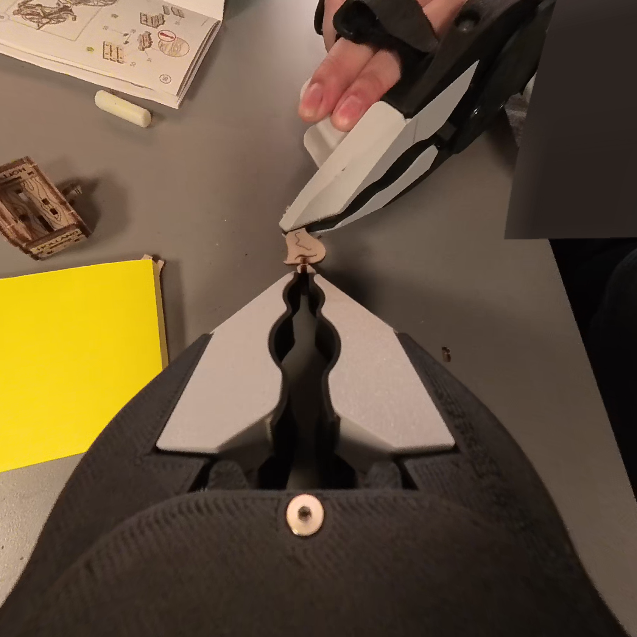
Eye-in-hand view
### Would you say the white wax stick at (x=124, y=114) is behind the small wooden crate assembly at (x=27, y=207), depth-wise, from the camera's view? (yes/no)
yes

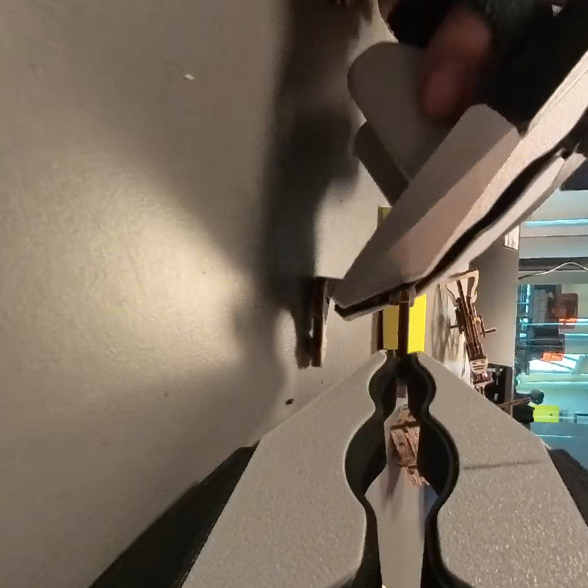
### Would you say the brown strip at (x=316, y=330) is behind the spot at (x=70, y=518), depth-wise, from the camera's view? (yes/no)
yes

